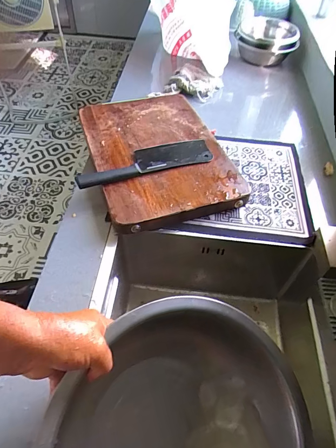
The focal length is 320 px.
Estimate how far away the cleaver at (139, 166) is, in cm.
64.7
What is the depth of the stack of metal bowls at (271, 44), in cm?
102.4
